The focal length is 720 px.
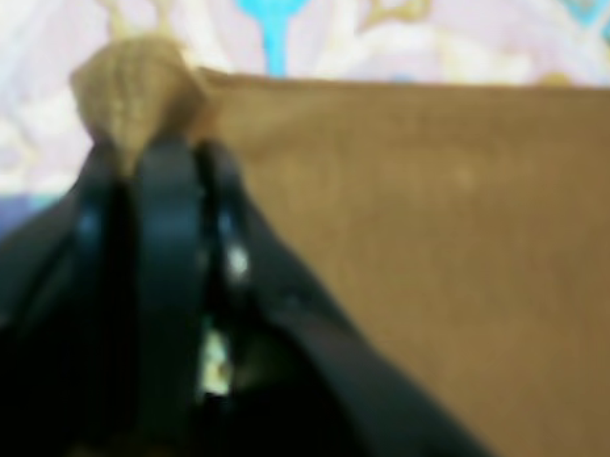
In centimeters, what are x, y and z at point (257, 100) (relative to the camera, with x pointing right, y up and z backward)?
(-0.8, 2.1, -11.7)

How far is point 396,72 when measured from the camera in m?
0.123

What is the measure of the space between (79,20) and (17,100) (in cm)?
1.6

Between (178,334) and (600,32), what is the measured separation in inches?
3.49

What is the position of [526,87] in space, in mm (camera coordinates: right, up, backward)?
(35, 23, -127)

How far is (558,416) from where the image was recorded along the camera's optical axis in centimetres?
12.9

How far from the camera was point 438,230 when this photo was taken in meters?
0.122

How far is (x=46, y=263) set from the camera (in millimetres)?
87

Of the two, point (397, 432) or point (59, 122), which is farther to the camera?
point (59, 122)

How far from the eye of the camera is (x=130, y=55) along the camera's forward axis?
0.113 meters

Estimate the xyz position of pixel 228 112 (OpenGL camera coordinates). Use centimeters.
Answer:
(-1.3, 1.9, -11.5)

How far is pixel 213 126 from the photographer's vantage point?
11.4 centimetres

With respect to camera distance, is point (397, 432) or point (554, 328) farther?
point (554, 328)

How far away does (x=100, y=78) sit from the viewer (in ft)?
0.367

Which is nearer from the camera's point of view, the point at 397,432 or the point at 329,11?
the point at 397,432

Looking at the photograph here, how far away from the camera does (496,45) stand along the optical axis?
127 millimetres

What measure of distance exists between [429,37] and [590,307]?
0.170 feet

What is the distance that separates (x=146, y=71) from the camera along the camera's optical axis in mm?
113

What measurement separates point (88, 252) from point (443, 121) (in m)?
0.063

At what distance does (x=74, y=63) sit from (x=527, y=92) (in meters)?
0.074
